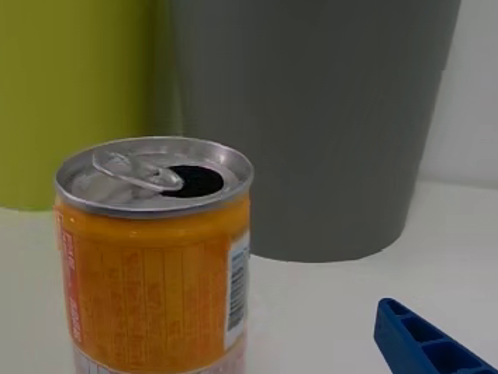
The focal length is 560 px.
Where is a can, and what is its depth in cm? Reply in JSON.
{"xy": [155, 262], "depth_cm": 12.3}
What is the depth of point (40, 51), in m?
0.372
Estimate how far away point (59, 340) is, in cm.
28.5
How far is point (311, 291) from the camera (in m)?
0.326
